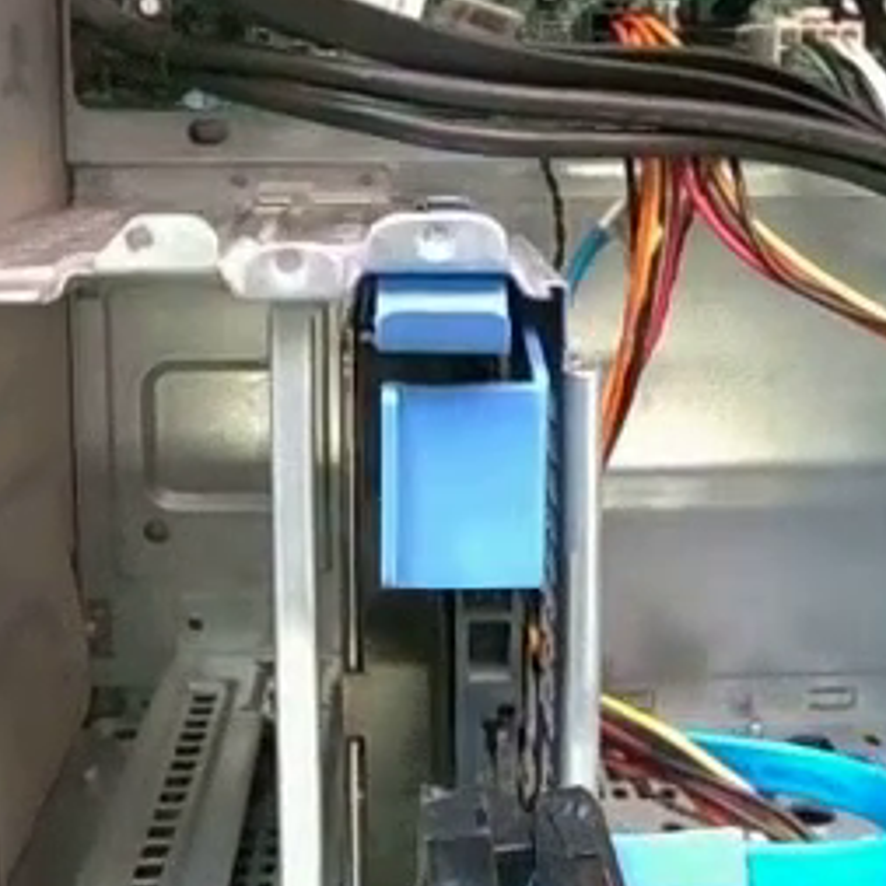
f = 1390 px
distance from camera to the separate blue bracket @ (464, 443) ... 175 mm.
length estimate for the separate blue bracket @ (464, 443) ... 40 mm.
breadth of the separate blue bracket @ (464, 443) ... 21 mm.
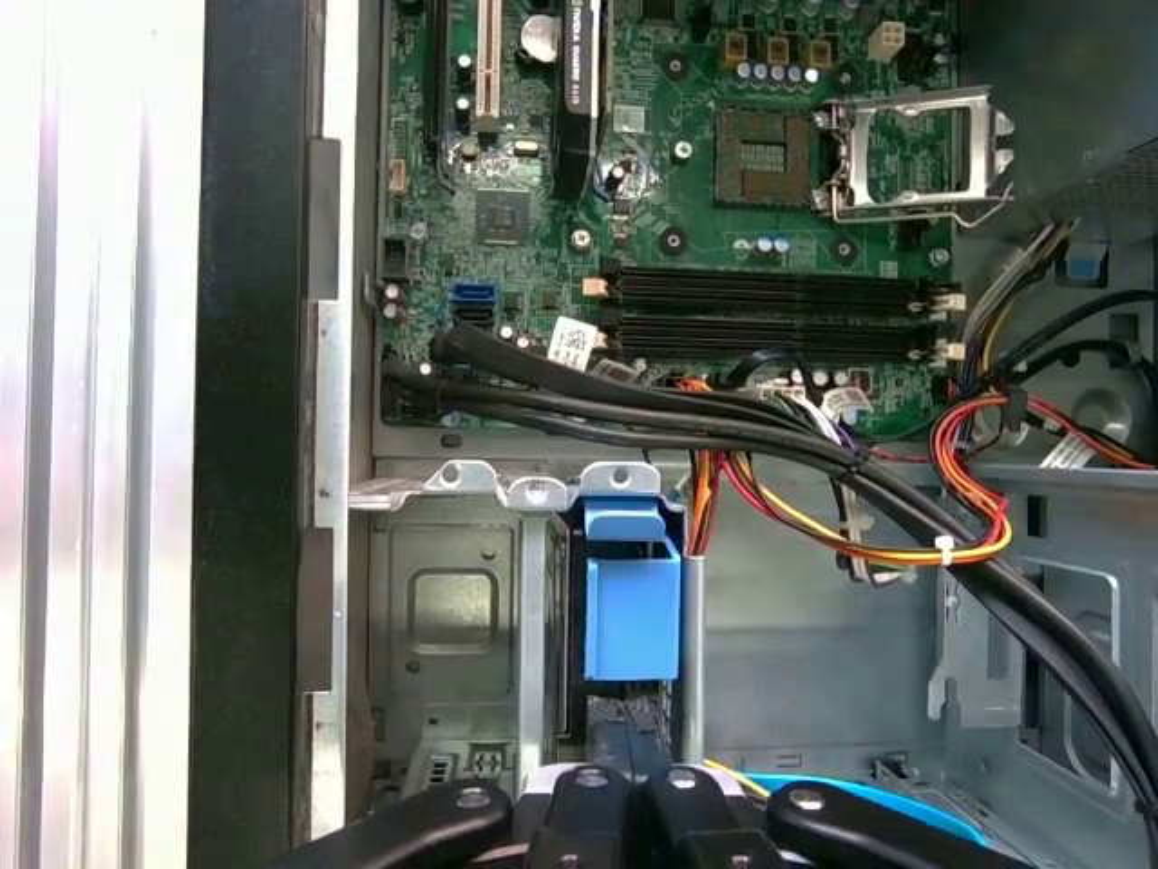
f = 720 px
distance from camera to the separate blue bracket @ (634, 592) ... 156 mm.
